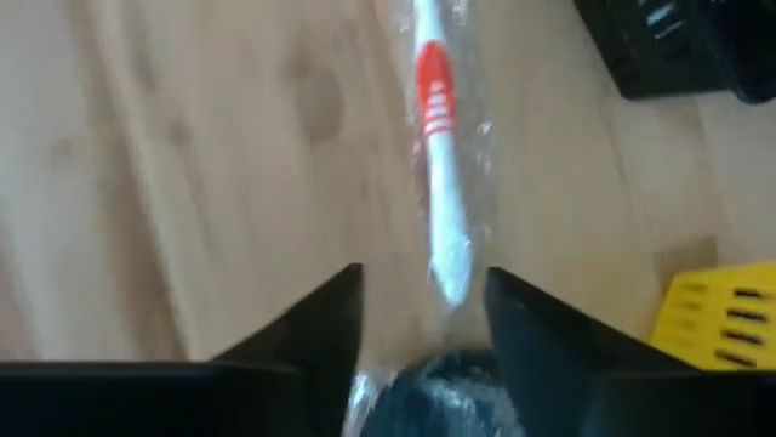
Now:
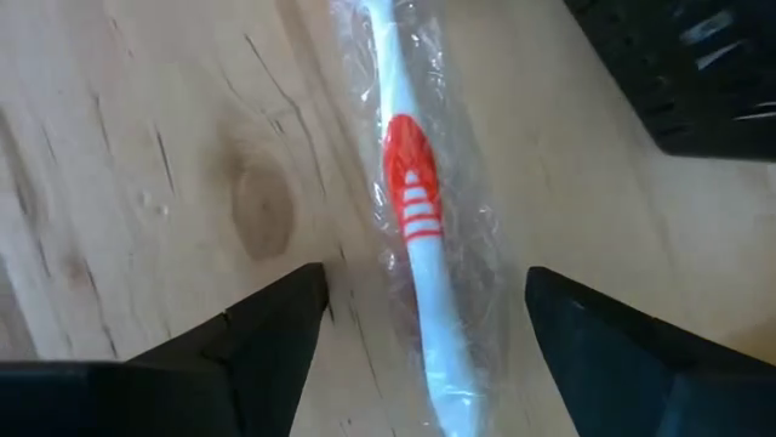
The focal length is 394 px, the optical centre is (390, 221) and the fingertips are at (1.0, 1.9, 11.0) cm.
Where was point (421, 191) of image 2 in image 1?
[441, 98]
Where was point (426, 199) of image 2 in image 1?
[444, 104]
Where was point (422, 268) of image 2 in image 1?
[437, 156]
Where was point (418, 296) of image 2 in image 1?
[432, 178]
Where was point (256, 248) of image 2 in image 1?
[312, 132]
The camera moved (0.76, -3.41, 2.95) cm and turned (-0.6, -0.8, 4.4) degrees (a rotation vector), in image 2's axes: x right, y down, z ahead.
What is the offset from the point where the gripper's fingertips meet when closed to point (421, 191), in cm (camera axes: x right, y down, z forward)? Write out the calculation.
In image 1: (441, 98)
Lens distortion: small
Corrected for the turn = (441, 98) rotated by (0.6, 0.8, -4.4) degrees = (437, 89)
Parallax in y = 89 - 191 = -102 px
Pixels from centre = 89 - 221 = -132 px
Depth = (focal length * move down - pixels from centre * move ahead) / parallax = (394 * (-3.41) - (-132) * 2.95) / (-102) = (-1343.54 - (-389.4)) / (-102) = -954.14 / (-102) = 9.4 cm
Right of the camera = (x - centre x) * depth / focal length = (421 - 390) * 9.4 / 394 = 0.7 cm
Down from the camera = (y - centre y) * depth / focal length = (191 - 221) * 9.4 / 394 = -0.7 cm
From the fingertips = (right, down, depth) - fingertips = (0.7, -0.7, 9.4) - (1.0, 1.9, 11.0) = (-0.3, -2.6, -1.6) cm
Is that point where the fingertips would close? no
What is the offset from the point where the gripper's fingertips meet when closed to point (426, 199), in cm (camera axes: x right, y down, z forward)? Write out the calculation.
In image 1: (444, 104)
Lens distortion: small
Corrected for the turn = (444, 104) rotated by (0.6, 0.8, -4.4) degrees = (440, 95)
Parallax in y = 95 - 199 = -104 px
Pixels from centre = 95 - 221 = -126 px
Depth = (focal length * move down - pixels from centre * move ahead) / parallax = (394 * (-3.41) - (-126) * 2.95) / (-104) = (-1343.54 - (-371.7)) / (-104) = -971.84 / (-104) = 9.3 cm
Right of the camera = (x - centre x) * depth / focal length = (426 - 390) * 9.3 / 394 = 0.8 cm
Down from the camera = (y - centre y) * depth / focal length = (199 - 221) * 9.3 / 394 = -0.5 cm
From the fingertips = (right, down, depth) - fingertips = (0.8, -0.5, 9.3) - (1.0, 1.9, 11.0) = (-0.2, -2.4, -1.7) cm
Is that point where the fingertips would close? no
